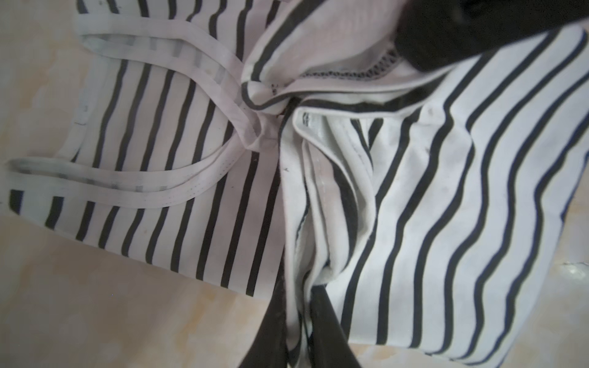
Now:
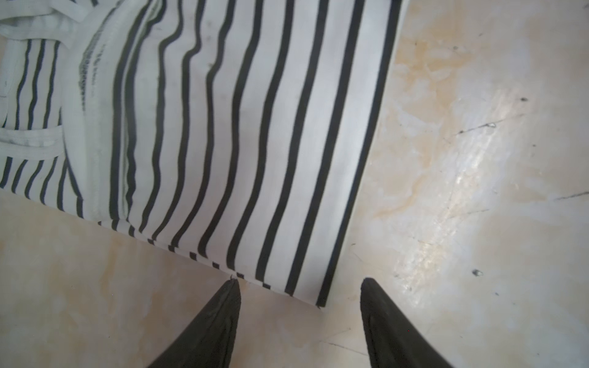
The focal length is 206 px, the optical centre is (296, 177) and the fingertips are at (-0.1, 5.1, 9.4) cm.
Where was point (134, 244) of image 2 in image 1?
[231, 299]
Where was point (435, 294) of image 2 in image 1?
out of view
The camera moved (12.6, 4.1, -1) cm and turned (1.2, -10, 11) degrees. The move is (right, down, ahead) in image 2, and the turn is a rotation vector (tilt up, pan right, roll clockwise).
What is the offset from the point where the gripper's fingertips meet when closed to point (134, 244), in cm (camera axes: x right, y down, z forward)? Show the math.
Match in image 1: (231, 299)
Lens distortion: small
With the camera's turn undone = (231, 299) rotated by (-1.2, 10, -11) degrees = (292, 308)
Disparity in x = 292 − 134 = 158 px
Pixels from centre = 292 − 296 = -4 px
Depth = (focal length × move right − pixels from centre × move ahead) ÷ disparity = (206 × 12.6 − (-4) × (-1)) ÷ 158 = (2595.6 − 4) ÷ 158 = 2591.6 ÷ 158 = 16.4 cm
Right of the camera ≈ -12.9 cm
Down from the camera ≈ 5.0 cm
From the fingertips = (right, down, depth) − fingertips = (-12.9, 5.0, 16.4) − (-0.1, 5.1, 9.4) = (-12.8, -0.1, 7.0) cm
If I closed now, would that point be between the fingertips? no
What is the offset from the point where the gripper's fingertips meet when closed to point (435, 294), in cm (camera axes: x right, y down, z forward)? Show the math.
Match in image 1: out of view, so can't triangulate
Depth by eye ≈ 11.8 cm
Right of the camera ≈ 8.0 cm
Down from the camera ≈ 6.3 cm
From the fingertips = (right, down, depth) − fingertips = (8.0, 6.3, 11.8) − (-0.1, 5.1, 9.4) = (8.1, 1.2, 2.4) cm
If I closed now, would that point be between the fingertips? no
